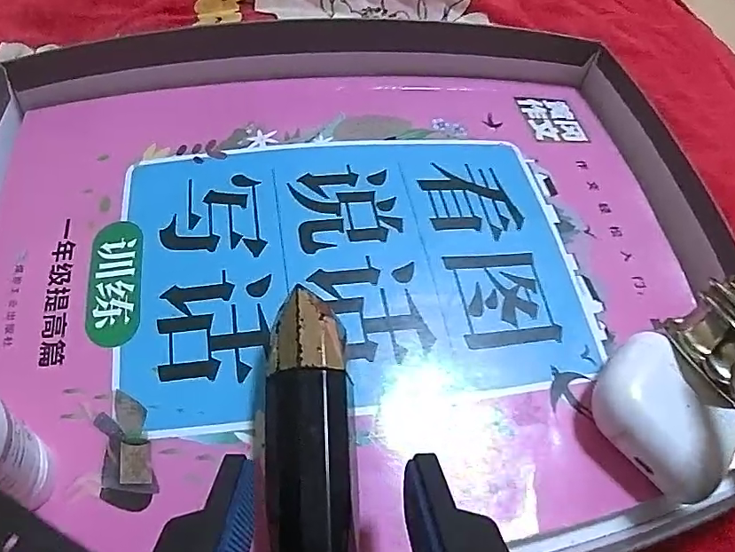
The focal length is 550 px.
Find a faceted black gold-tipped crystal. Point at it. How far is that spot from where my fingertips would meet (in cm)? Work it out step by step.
Where the fingertips would meet: at (333, 471), depth: about 13.1 cm
Faceted black gold-tipped crystal: at (308, 396), depth: about 14.1 cm
Ahead = object depth - fingertip depth = 14.1 - 13.1 = 1.0 cm
Right of the fingertips: about -0.7 cm
Down from the fingertips: about -1.7 cm
Straight-line distance = sqrt(ahead^2 + right^2 + down^2) = sqrt(1.0^2 + (-0.7)^2 + (-1.7)^2) = 2.1 cm
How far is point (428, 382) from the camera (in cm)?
16.9
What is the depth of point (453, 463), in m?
0.157
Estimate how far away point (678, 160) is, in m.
0.198
